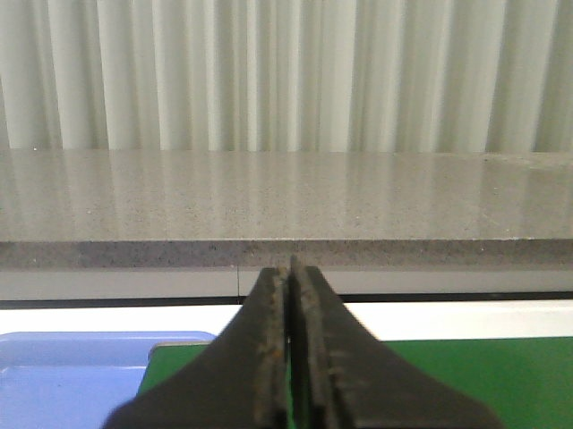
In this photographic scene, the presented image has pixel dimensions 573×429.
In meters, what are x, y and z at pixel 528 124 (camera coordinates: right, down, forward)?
(0.585, -0.175, 1.078)

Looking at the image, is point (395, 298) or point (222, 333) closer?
point (222, 333)

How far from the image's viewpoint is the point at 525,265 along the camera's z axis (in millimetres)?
612

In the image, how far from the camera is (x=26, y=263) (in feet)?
1.848

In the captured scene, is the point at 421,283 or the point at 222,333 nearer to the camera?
the point at 222,333

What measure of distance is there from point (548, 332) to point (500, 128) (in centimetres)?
67.4

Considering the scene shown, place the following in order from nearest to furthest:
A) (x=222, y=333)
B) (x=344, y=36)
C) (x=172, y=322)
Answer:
(x=222, y=333) → (x=172, y=322) → (x=344, y=36)

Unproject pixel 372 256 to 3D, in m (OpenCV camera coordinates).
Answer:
(0.113, 0.079, 0.588)

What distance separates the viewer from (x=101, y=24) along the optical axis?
0.999m

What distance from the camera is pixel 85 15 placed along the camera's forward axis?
1.021 metres

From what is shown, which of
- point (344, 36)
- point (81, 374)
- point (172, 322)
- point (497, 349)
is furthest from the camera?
point (344, 36)

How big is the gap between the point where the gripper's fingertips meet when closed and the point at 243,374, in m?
0.052

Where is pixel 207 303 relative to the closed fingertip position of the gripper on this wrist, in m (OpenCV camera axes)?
(-0.108, 0.112, 0.486)

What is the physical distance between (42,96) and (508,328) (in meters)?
1.090

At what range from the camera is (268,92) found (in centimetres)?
106.4

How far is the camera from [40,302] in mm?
586

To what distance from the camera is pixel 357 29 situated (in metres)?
1.013

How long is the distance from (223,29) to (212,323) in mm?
711

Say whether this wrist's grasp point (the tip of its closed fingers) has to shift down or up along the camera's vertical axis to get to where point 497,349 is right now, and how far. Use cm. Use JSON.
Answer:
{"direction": "down", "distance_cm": 10.5}

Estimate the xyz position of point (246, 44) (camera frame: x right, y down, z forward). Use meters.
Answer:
(-0.093, -0.352, 1.020)

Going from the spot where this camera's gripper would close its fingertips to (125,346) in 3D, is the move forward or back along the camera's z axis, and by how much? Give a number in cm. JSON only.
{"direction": "forward", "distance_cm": 35.3}

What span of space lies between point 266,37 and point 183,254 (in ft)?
2.076

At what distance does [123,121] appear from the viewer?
3.542ft

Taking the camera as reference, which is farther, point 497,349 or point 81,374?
point 81,374

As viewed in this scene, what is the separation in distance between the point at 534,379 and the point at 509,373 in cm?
1.9

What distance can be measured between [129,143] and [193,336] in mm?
742

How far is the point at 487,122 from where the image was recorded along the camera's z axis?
3.493ft
